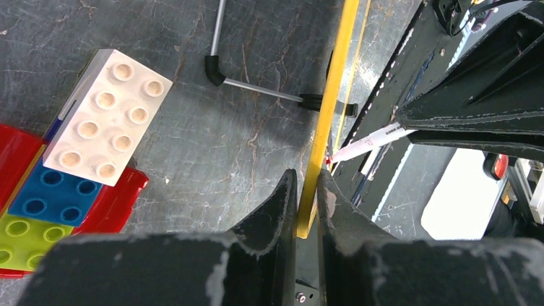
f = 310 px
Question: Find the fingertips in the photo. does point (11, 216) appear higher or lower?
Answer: Lower

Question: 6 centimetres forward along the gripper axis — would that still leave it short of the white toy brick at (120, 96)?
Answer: No

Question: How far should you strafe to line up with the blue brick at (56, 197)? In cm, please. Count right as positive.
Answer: -13.1

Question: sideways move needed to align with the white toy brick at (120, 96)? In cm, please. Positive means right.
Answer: -9.3

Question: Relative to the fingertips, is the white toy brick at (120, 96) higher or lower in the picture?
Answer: Higher

